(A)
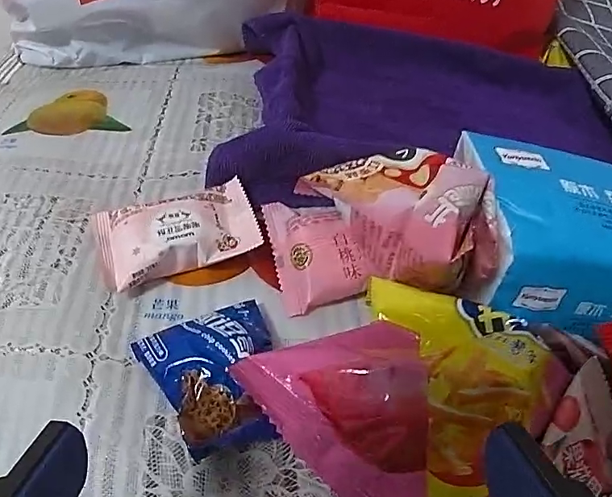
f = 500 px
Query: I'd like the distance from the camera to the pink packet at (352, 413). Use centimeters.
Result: 13.9 centimetres
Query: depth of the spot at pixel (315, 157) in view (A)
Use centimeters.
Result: 24.2 centimetres
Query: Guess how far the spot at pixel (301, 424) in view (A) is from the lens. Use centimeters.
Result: 13.6 centimetres
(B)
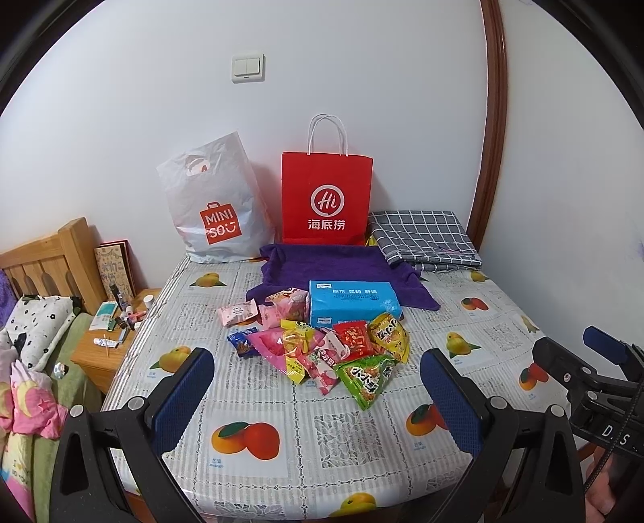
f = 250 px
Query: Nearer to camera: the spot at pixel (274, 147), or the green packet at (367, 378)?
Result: the green packet at (367, 378)
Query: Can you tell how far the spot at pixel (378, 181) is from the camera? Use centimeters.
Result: 68.5 centimetres
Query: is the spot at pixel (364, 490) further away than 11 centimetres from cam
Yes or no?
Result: yes
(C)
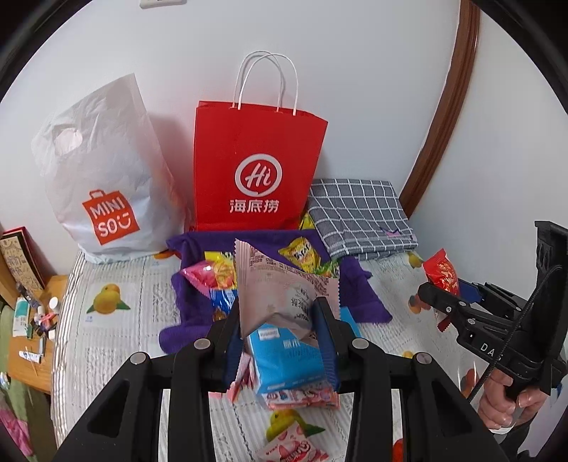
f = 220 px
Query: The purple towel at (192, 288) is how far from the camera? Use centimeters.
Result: 31.1 centimetres
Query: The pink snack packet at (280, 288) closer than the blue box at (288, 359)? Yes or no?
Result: yes
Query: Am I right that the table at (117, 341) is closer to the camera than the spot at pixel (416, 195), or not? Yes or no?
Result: yes
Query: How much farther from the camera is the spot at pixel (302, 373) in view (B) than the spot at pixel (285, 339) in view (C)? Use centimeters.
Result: 6.9 centimetres
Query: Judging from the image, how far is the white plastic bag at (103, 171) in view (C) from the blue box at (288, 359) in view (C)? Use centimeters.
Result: 34.8 centimetres
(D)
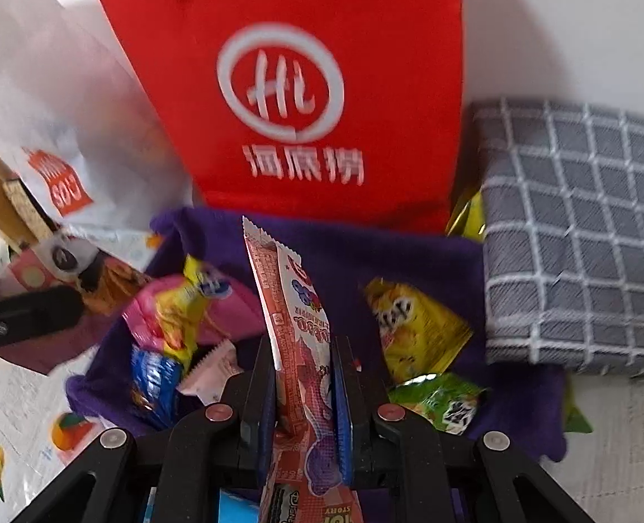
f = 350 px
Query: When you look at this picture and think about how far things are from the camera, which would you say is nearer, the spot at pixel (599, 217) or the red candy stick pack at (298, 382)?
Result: the red candy stick pack at (298, 382)
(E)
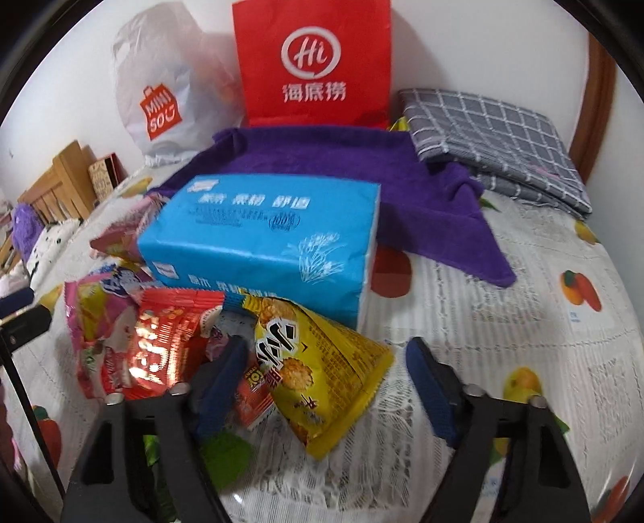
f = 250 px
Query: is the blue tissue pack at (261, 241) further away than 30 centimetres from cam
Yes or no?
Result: no
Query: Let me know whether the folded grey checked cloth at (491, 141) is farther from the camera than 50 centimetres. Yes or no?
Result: no
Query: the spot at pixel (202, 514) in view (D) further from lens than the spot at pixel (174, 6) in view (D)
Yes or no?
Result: no
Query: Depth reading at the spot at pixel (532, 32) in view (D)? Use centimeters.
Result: 19.7 centimetres
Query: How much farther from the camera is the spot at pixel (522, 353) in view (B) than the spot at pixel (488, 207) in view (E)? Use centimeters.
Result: 11.3 centimetres
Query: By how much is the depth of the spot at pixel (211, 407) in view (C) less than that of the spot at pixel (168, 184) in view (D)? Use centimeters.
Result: 9.8 centimetres
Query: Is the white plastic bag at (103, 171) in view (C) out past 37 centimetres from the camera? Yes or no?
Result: no
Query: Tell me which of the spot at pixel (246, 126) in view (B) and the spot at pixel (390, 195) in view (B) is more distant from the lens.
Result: the spot at pixel (390, 195) in view (B)
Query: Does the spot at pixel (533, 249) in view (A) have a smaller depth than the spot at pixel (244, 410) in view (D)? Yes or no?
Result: no
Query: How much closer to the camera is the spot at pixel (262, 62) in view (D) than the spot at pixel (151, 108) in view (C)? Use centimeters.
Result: 11.4 centimetres
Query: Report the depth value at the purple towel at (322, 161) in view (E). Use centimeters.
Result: 29.5 centimetres
